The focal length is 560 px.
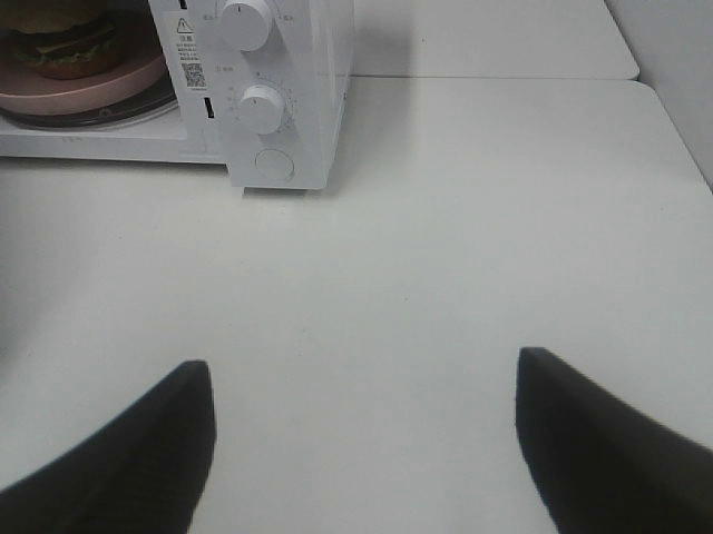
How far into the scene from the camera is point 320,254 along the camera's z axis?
495 millimetres

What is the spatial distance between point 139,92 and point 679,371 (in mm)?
547

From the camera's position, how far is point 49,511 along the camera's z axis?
66mm

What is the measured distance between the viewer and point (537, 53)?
0.732 m

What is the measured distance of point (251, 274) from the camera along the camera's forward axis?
481 mm

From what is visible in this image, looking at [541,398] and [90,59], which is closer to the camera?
[541,398]

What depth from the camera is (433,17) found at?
816 millimetres

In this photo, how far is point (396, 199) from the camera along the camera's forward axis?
21.36 inches

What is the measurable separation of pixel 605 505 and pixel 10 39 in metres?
0.651

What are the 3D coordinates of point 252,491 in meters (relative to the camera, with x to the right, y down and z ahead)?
(-0.066, 0.154, 0.355)

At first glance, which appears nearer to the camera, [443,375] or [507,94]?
[443,375]

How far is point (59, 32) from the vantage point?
0.523 metres

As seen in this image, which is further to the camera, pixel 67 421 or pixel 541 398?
pixel 67 421

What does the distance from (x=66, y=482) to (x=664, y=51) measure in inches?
29.24

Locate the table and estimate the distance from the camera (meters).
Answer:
(446, 256), 0.489 meters

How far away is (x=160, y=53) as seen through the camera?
1.919 ft

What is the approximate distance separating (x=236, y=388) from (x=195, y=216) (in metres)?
0.197

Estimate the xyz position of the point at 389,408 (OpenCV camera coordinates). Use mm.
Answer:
(23, 113, 391)
